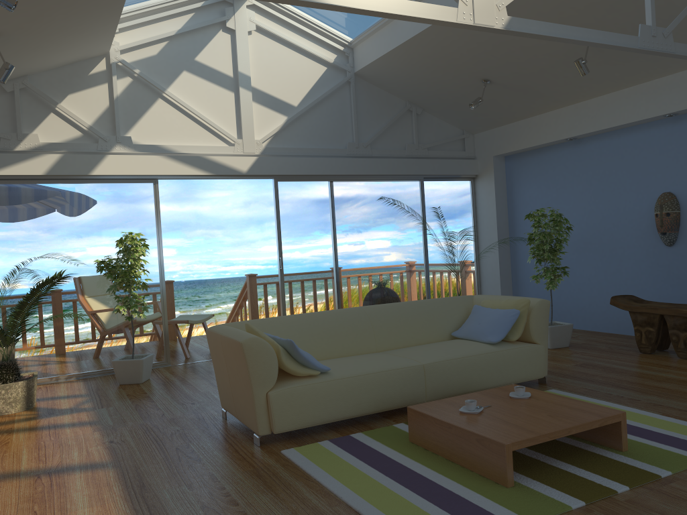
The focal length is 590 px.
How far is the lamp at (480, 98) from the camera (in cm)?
660.0
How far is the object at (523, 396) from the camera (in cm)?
342.2
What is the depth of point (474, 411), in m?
3.185
